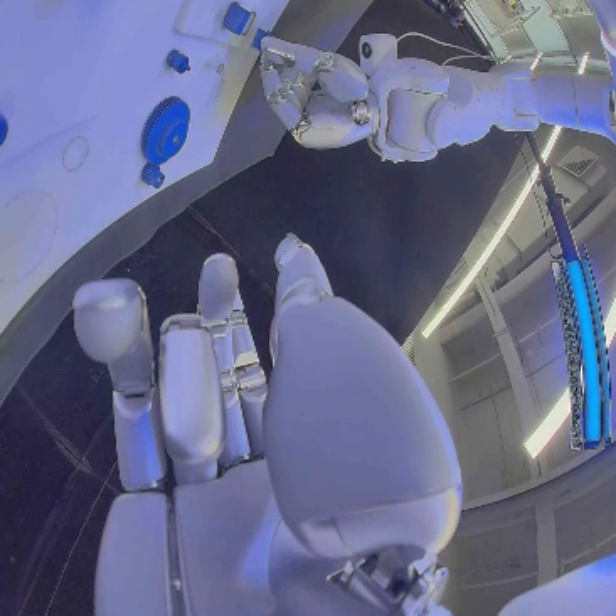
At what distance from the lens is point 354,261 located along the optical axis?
1.10m

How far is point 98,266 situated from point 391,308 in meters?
1.28

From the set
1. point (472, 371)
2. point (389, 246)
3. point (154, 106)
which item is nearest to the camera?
point (154, 106)

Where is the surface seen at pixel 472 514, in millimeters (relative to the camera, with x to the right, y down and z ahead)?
(1297, 1239, 1200)

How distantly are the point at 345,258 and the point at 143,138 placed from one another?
3.264ft

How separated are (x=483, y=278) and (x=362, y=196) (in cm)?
245.4

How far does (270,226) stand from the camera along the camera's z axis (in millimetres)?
954

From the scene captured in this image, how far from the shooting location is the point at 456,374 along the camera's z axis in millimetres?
2491

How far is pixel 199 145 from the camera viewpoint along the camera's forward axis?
0.27m

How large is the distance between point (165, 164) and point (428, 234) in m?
1.21

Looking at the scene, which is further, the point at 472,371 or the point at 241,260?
the point at 472,371

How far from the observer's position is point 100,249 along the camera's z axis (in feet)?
0.60

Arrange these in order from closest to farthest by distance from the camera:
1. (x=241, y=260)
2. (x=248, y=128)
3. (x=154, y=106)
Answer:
(x=154, y=106)
(x=248, y=128)
(x=241, y=260)

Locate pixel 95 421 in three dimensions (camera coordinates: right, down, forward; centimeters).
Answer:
(-59.6, 25.1, 42.6)

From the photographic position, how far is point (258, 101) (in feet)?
1.12

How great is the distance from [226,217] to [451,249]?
1187 millimetres

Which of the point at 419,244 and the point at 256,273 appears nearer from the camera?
the point at 256,273

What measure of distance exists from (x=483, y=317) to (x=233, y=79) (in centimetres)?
317.9

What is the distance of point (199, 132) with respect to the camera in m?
0.25

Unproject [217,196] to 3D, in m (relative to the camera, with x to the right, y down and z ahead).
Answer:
(-0.357, -0.366, 0.829)

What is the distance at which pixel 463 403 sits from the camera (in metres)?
2.39

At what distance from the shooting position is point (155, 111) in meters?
0.15

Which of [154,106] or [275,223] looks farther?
[275,223]
